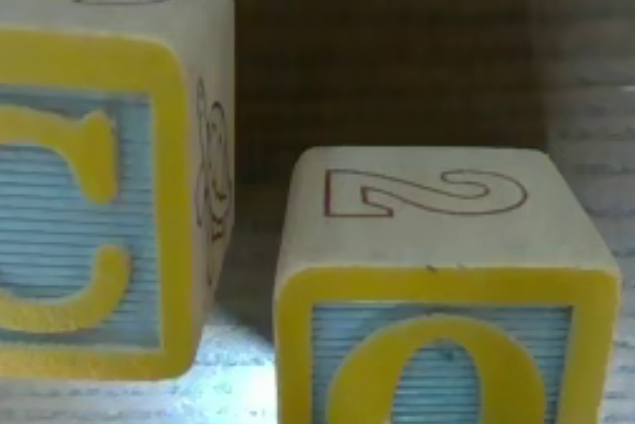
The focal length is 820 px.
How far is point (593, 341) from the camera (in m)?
0.073
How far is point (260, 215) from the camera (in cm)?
9.7
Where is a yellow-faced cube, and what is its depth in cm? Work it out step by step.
Pixel: (449, 278)
Edges: (275, 340), (611, 340)
Apparent span = 611 - 275 = 336 px
Real span ~ 2.9 cm
Distance = focal length * real span / apparent span = 820 * 2.9 / 336 = 7.1 cm
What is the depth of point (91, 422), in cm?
10.8
